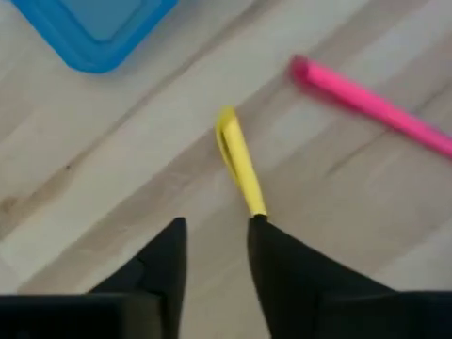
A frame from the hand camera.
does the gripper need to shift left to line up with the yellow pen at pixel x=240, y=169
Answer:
no
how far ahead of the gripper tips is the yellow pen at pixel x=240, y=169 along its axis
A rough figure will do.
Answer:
9 cm
